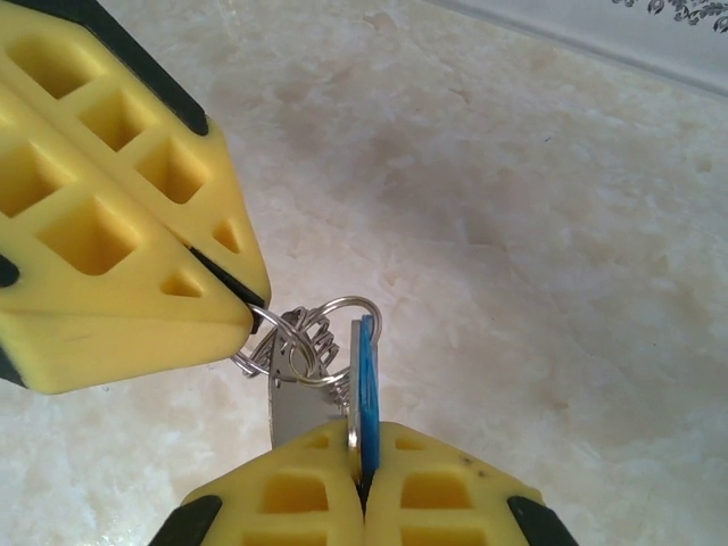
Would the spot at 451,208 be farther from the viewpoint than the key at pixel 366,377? yes
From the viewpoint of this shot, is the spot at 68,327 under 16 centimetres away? yes
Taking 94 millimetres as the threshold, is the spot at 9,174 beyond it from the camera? no
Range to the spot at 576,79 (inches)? approximately 18 inches
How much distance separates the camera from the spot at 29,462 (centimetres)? approximately 32 centimetres
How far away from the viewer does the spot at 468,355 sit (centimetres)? approximately 33 centimetres
